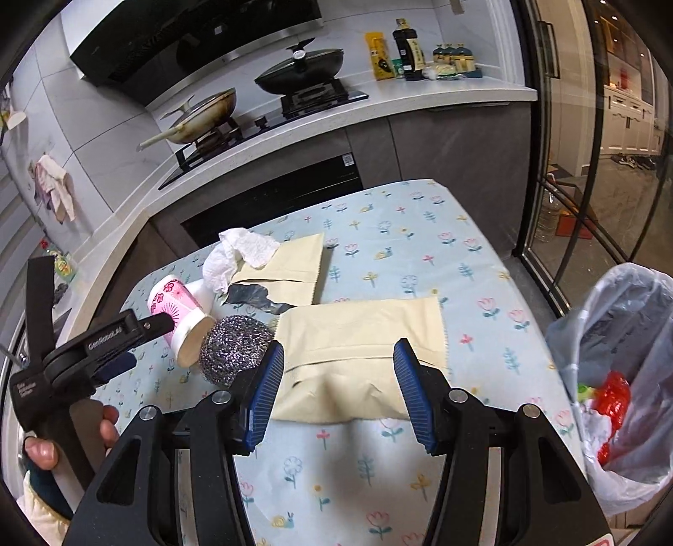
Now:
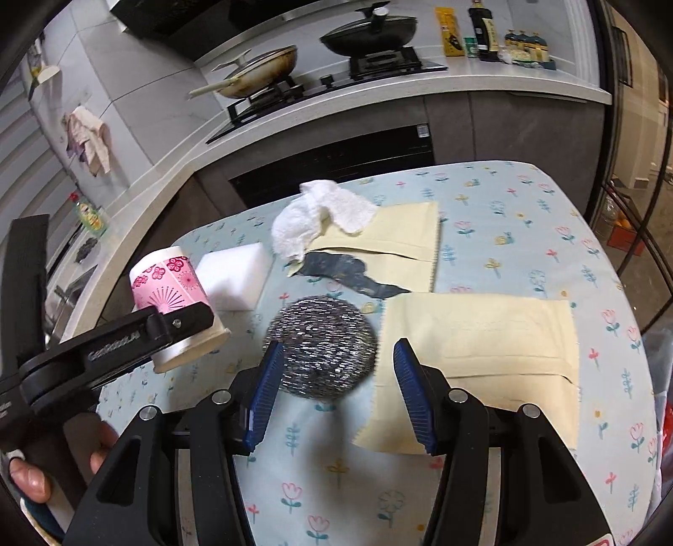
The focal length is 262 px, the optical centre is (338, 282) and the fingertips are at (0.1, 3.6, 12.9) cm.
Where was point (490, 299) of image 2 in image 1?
[352, 305]
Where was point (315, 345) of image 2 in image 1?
[229, 351]
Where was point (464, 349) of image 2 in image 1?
[323, 343]
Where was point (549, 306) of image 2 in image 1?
[410, 304]
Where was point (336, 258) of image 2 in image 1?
[249, 288]
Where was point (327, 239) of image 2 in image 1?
[242, 274]
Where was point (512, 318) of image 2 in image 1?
[367, 317]
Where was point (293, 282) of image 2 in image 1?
[224, 309]
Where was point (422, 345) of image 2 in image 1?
[296, 344]
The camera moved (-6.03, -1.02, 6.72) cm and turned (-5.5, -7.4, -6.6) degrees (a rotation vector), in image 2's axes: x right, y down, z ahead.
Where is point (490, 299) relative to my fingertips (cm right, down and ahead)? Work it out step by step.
Same point in image 1: (352, 305)
Lens distortion: too large to triangulate
Estimated depth ≈ 14.8 cm
Right of the camera ≈ 9.8 cm
Down from the camera ≈ 1.1 cm
Offset = (right, down, depth) - fingertips = (9.8, 1.1, 14.8) - (0.1, 3.6, 12.9) = (9.7, -2.5, 1.9) cm
Would the fingertips close on that exact spot? no
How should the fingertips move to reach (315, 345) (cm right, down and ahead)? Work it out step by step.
Same point in image 1: (229, 351)
Lens distortion: too large to triangulate
Estimated depth ≈ 16.1 cm
Right of the camera ≈ -1.5 cm
Down from the camera ≈ 4.0 cm
Offset = (right, down, depth) - fingertips = (-1.5, 4.0, 16.1) - (0.1, 3.6, 12.9) = (-1.6, 0.4, 3.2) cm
Would the fingertips close on that exact spot? no
